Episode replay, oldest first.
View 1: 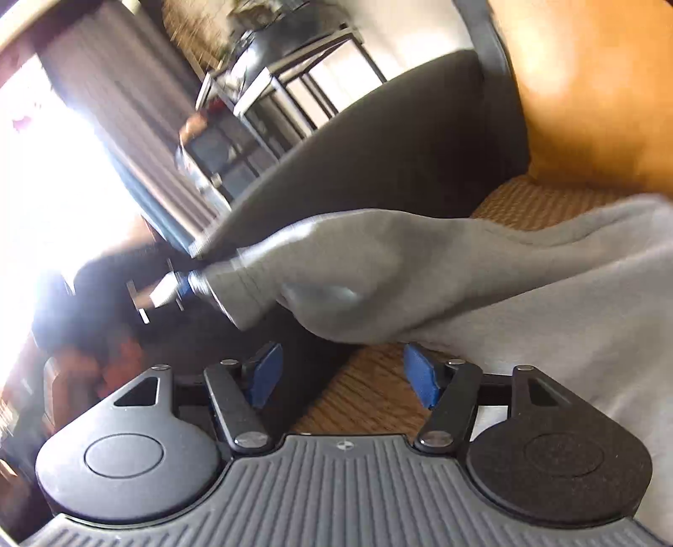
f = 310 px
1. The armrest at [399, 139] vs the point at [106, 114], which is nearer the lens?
The armrest at [399, 139].
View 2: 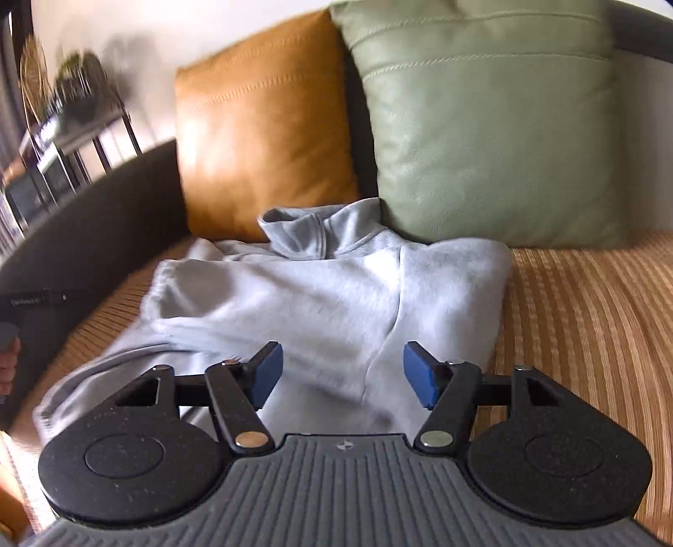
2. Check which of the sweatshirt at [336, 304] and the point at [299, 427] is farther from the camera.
The sweatshirt at [336, 304].
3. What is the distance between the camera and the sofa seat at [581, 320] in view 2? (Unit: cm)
~24.9 centimetres.
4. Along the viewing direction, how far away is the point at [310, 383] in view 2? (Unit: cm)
~25.4 centimetres.
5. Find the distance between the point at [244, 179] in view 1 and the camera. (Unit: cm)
~127.9 centimetres.
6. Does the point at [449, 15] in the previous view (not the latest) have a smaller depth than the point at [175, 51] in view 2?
Yes.
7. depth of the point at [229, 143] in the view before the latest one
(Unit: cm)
~121.7 centimetres.
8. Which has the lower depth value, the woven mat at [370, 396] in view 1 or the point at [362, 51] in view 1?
The woven mat at [370, 396] in view 1.
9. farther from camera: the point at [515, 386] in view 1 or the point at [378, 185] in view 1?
The point at [378, 185] in view 1.
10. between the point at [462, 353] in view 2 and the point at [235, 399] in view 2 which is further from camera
The point at [462, 353] in view 2.
